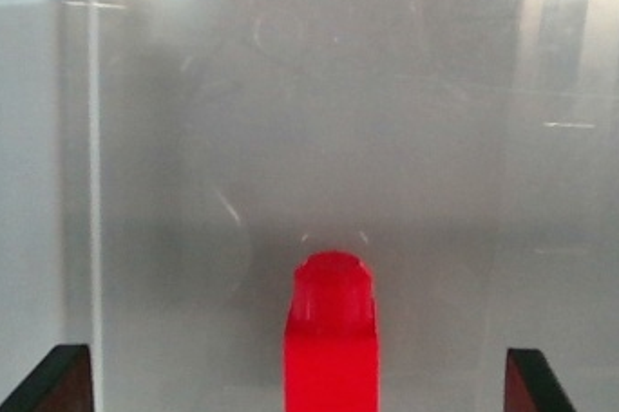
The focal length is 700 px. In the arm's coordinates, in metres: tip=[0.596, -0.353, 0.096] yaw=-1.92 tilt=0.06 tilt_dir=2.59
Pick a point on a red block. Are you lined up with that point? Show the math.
Red block: pixel (333, 344)
Going straight down, the gripper lands at: (313, 282)
Offset right in the picture ≈ 0.007 m
Offset up in the picture ≈ -0.016 m
Picture right, in the arm's axes = (cos(yaw), sin(yaw)) = (cos(-1.92), sin(-1.92)) = (-0.342, -0.940)
Picture up, in the arm's axes = (-sin(yaw), cos(yaw)) = (0.940, -0.342)
Move = offset right × picture right + offset up × picture up = 0.007 × (-0.342, -0.940) + (-0.016) × (0.940, -0.342) = (-0.017, -0.001) m
New position = tip + move = (0.596, -0.353) + (-0.017, -0.001) = (0.579, -0.354) m
Distance to move = √((-0.017)² + (-0.001)²) = 0.017 m
Lined up (within 0.02 m)? 0.017 < 0.02, so yes
